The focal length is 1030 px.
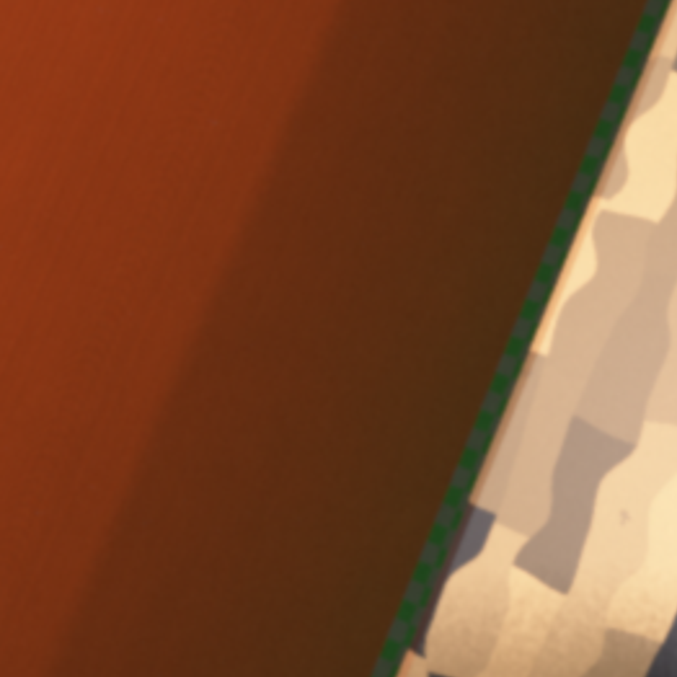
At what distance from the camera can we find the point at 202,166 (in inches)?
18.49

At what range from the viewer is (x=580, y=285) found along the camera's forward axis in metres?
0.20

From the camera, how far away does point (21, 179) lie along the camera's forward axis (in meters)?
0.37

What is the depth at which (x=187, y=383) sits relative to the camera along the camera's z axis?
52.3 centimetres

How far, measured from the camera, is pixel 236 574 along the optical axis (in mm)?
664

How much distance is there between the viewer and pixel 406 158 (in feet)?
2.23

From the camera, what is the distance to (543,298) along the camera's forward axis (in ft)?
3.71

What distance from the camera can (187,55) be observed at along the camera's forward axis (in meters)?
0.43

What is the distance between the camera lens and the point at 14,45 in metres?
0.35
